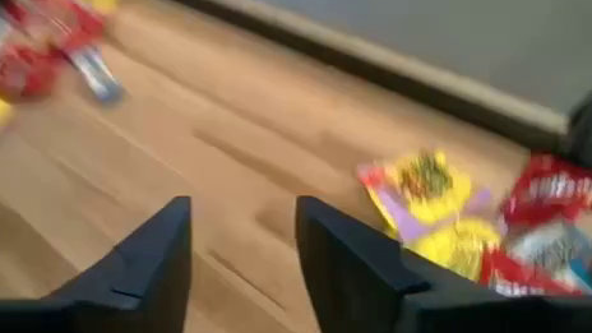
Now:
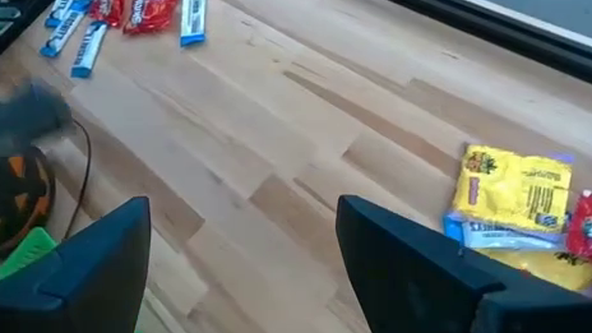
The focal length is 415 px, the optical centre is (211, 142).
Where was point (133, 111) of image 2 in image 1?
[35, 181]
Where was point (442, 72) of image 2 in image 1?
[348, 123]
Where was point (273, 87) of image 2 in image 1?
[182, 147]
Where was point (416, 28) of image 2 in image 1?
[321, 79]
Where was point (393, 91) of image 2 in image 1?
[302, 146]
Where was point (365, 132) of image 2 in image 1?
[277, 191]
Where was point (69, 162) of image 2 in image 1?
out of view
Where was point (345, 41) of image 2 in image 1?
[252, 95]
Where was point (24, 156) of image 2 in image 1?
out of view
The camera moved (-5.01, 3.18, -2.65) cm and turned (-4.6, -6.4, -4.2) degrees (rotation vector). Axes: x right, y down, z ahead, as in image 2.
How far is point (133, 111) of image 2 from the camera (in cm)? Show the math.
Same point in image 1: (35, 181)
Lens distortion: small
Corrected for the turn = (35, 181) rotated by (4.6, 6.4, 4.2) degrees = (87, 136)
Parallax in x = 87 - 133 = -46 px
Pixels from centre = 87 - 211 = -124 px
Depth = (focal length · move right - pixels from centre · move ahead) / parallax = (415 · (-5.01) - (-124) · (-2.65)) / (-46) = (-2079.15 - 328.6) / (-46) = -2407.75 / (-46) = 52.3 cm
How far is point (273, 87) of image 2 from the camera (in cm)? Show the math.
Same point in image 1: (182, 147)
Lens distortion: small
Corrected for the turn = (182, 147) rotated by (4.6, 6.4, 4.2) degrees = (229, 113)
Parallax in x = 229 - 273 = -44 px
Pixels from centre = 229 - 211 = 18 px
Depth = (focal length · move right - pixels from centre · move ahead) / parallax = (415 · (-5.01) - 18 · (-2.65)) / (-44) = (-2079.15 - (-47.7)) / (-44) = -2031.45 / (-44) = 46.2 cm
